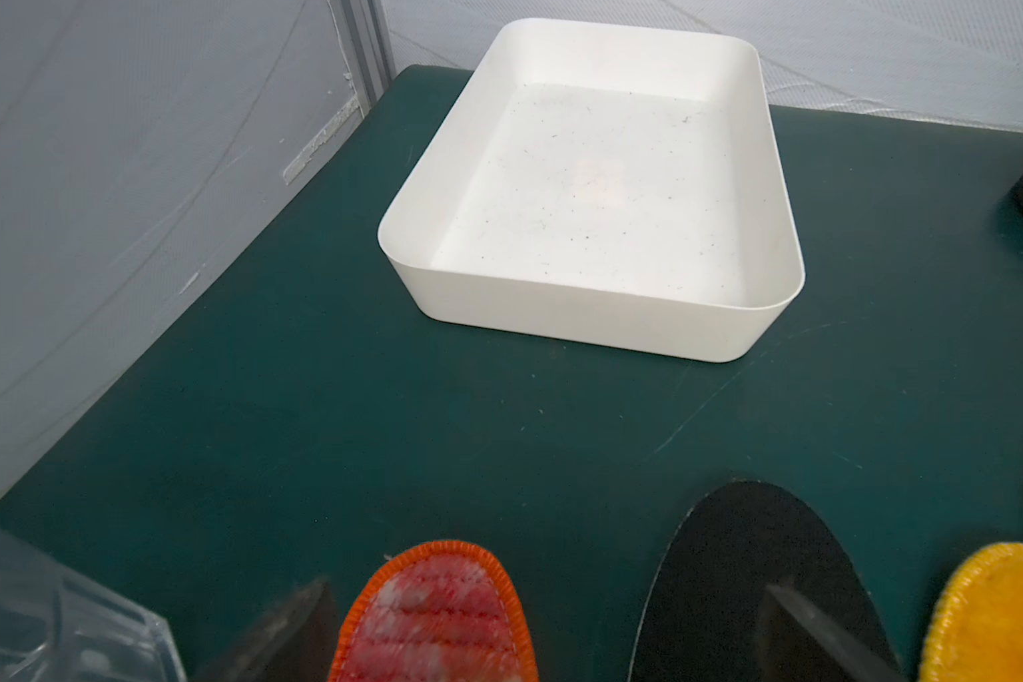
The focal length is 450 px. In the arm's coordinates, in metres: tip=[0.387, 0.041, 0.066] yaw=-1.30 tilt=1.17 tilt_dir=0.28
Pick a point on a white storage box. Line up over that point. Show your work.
White storage box: at (588, 214)
Where the gripper would land: (551, 662)
Offset right in the picture ≈ 0.022 m
Offset up in the picture ≈ 0.219 m
Picture right, in the arm's axes = (cos(yaw), sin(yaw)) = (cos(-1.30), sin(-1.30)) = (0.267, -0.964)
Picture up, in the arm's axes = (-sin(yaw), cos(yaw)) = (0.964, 0.267)
Move = offset right × picture right + offset up × picture up = 0.022 × (0.267, -0.964) + 0.219 × (0.964, 0.267) = (0.217, 0.037) m
Goal = tip + move = (0.387, 0.041) + (0.217, 0.037) = (0.604, 0.078) m
Length of the move = √(0.217² + 0.037²) = 0.220 m
Lined up before moving (within 0.02 m)? 0.220 ≥ 0.02, so no
